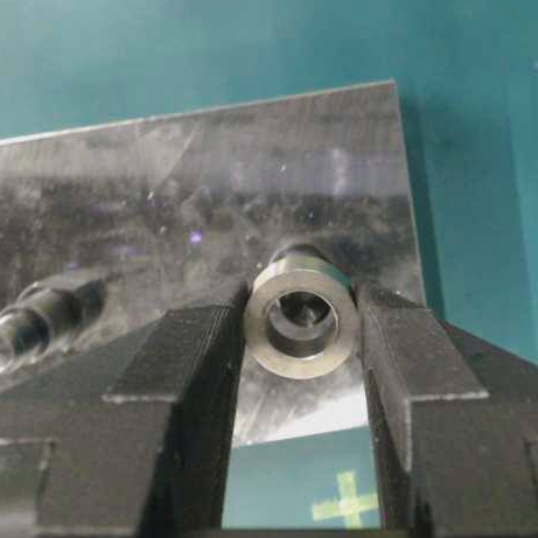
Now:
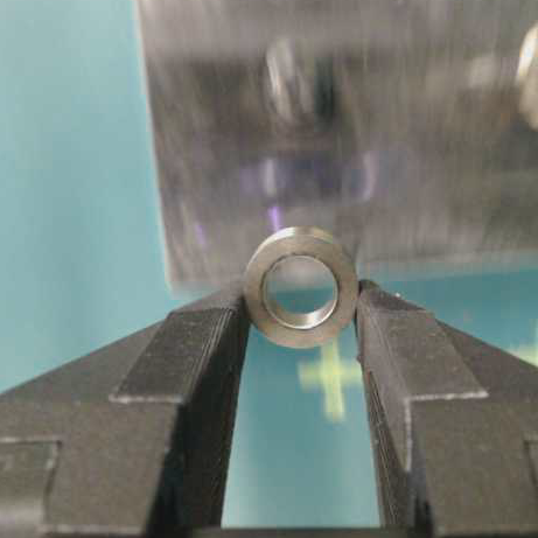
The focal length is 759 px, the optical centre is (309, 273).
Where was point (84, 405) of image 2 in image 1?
on the gripper
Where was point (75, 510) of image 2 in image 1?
on the gripper
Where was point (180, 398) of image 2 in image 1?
on the gripper
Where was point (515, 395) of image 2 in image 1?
on the gripper
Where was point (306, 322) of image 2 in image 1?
moved
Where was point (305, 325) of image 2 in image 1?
moved
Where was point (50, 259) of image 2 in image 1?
out of view
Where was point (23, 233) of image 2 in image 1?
out of view
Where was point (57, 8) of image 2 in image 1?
out of view
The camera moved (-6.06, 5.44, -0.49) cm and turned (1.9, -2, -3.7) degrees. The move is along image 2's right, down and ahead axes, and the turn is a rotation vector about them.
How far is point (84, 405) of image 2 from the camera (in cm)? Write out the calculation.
In image 1: it moves with the camera, so can't triangulate
Depth by eye ≈ 8.8 cm
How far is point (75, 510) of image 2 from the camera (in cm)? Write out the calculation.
In image 1: it moves with the camera, so can't triangulate
Depth by eye ≈ 7.8 cm
